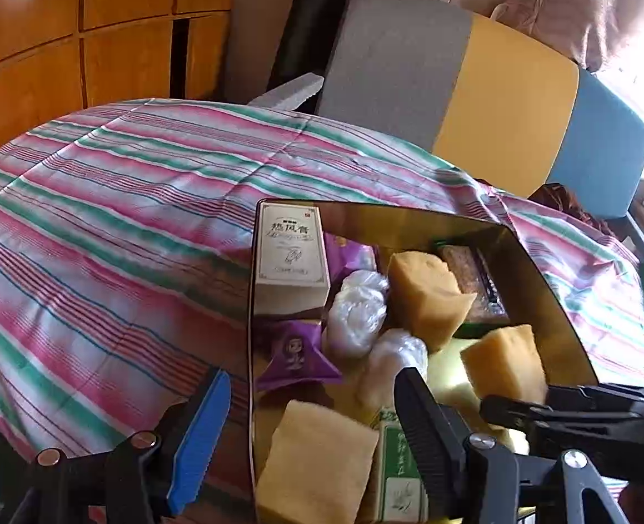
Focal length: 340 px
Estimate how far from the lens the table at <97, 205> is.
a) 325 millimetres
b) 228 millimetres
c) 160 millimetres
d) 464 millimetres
a
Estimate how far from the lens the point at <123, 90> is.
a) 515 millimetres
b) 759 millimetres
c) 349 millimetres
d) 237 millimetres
b
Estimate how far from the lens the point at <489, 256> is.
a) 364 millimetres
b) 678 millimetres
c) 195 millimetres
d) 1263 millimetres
a
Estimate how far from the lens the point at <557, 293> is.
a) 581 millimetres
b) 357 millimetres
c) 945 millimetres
b
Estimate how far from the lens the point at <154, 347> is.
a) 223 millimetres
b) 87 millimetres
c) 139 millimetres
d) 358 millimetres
a
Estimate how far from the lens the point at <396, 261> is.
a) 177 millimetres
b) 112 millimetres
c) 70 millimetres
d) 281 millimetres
d
